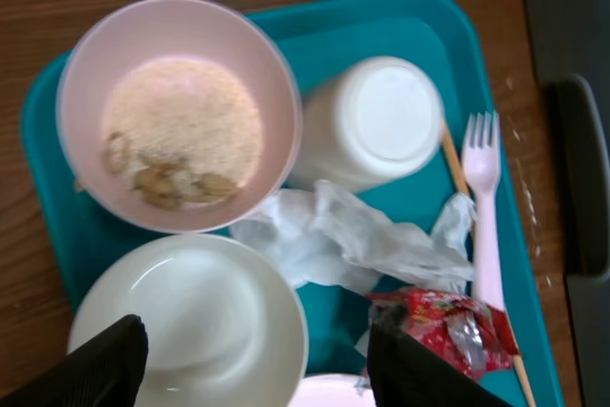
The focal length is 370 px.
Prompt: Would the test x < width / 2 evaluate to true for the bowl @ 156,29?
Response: yes

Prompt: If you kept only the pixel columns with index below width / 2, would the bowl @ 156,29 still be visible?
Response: yes

